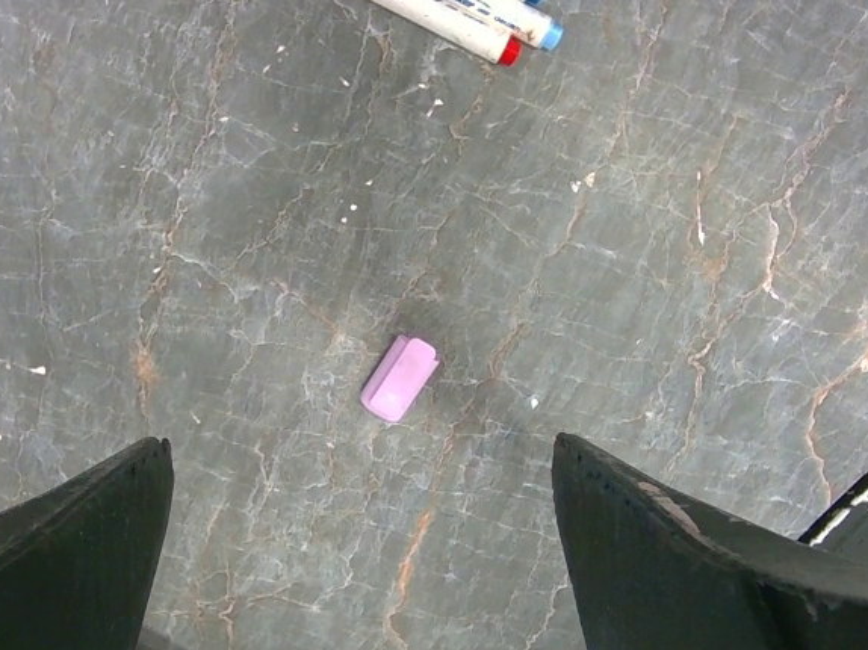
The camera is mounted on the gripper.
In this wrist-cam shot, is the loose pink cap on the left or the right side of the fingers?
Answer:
Right.
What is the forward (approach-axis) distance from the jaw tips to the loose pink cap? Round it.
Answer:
11 centimeters.
